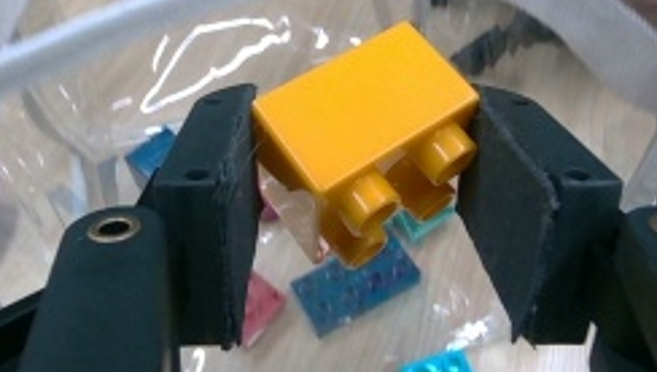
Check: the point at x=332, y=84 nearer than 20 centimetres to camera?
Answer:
yep
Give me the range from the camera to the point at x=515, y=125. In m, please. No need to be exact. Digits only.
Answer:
0.10
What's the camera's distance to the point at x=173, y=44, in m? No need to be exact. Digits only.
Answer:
0.44
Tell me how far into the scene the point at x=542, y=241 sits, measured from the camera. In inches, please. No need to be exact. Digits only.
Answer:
3
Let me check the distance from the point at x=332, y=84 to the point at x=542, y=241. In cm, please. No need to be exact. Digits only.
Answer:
5
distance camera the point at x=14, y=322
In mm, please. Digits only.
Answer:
72
